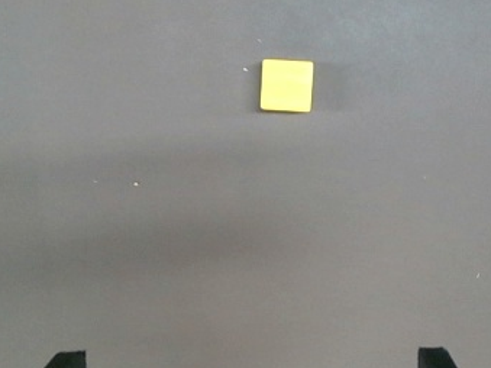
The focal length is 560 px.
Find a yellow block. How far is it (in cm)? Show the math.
Pixel: (284, 77)
Edges: (285, 110), (288, 59)
Size in the image = √((288 − 285)² + (110 − 59)²) = 51 px
True size ≈ 4.9 cm
Distance from the camera = focal length × true size / size in the image = 560 × 4.9 / 51 = 53.8 cm
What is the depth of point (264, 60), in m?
0.548
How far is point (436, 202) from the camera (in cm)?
61.8
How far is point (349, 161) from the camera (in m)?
0.612
